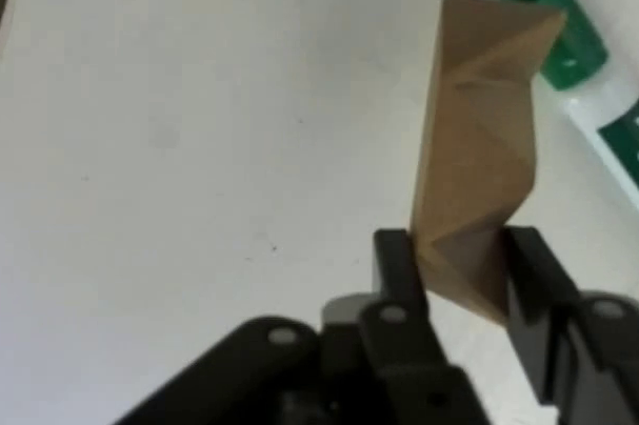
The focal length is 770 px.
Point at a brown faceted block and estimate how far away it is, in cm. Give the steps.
Position in the image: (481, 122)
Edges: (449, 300), (504, 1)
Apparent size = √((504 − 449)² + (300 − 1)²) = 304 px
Actual size ≈ 6.2 cm
Distance from the camera = focal length × actual size / apparent size = 770 × 6.2 / 304 = 15.7 cm
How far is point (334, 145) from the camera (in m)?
0.20
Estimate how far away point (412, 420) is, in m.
0.09
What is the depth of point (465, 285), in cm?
15.7
